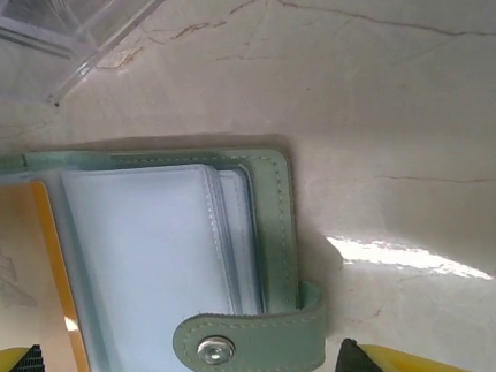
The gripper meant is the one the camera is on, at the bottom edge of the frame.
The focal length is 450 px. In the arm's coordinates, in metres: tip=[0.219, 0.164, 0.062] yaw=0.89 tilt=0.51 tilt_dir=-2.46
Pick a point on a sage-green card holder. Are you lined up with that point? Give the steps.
Sage-green card holder: pixel (190, 348)
Spot straight below the gripper: (270, 265)
Offset right in the image ≈ -0.012 m
Offset up in the image ≈ -0.015 m
Image right, in the arm's axes = (cos(yaw), sin(yaw)) = (cos(0.89), sin(0.89)) = (0.629, 0.777)
Image up, in the arm's axes = (-sin(yaw), cos(yaw)) = (-0.777, 0.629)
Move = offset right × image right + offset up × image up = -0.012 × (0.629, 0.777) + (-0.015) × (-0.777, 0.629) = (0.004, -0.019) m
Goal = tip + move = (0.219, 0.164) + (0.004, -0.019) = (0.223, 0.145) m
Length of the move = √(0.004² + (-0.019)²) = 0.019 m
Lined up (within 0.02 m)? 0.019 < 0.02, so yes
